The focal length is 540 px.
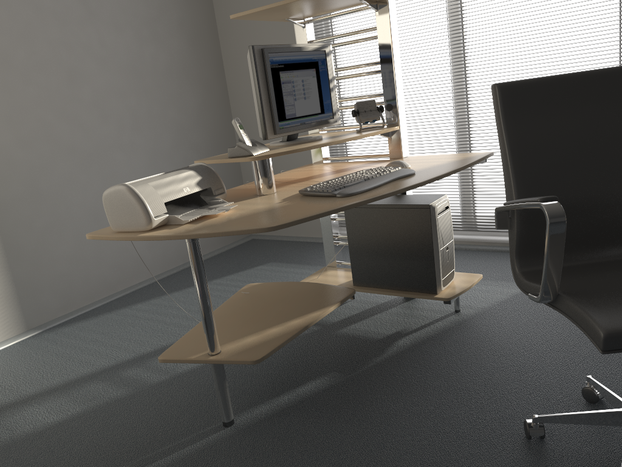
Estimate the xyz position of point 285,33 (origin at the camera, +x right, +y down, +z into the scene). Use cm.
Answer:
(-18, -141, 380)

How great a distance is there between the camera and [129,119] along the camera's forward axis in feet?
11.6

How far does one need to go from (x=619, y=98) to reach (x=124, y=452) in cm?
192

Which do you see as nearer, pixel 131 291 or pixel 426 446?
pixel 426 446

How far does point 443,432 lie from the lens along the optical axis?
1715mm

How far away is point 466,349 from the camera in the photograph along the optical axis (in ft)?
7.26

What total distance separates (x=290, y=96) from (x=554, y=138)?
1.14 metres

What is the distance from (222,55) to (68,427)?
9.93 feet

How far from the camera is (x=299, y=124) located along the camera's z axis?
7.74ft

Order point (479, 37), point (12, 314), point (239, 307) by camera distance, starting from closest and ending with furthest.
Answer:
point (239, 307) < point (12, 314) < point (479, 37)

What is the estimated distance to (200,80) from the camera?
158 inches

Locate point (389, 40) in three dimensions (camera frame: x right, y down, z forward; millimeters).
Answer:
(361, -893, 2494)

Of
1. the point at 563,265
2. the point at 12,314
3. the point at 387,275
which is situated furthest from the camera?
the point at 12,314

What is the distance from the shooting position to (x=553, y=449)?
1.57 m

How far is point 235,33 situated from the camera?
4057mm

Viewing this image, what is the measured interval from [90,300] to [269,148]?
1.74 metres

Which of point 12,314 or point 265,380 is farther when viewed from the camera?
point 12,314

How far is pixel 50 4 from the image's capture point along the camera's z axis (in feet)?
10.1

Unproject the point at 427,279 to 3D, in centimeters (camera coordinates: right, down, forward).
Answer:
(53, 21, 246)

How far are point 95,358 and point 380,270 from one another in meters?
1.45

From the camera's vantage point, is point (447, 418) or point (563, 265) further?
point (447, 418)

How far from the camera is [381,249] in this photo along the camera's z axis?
2555 millimetres

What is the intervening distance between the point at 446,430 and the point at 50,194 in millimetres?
2542
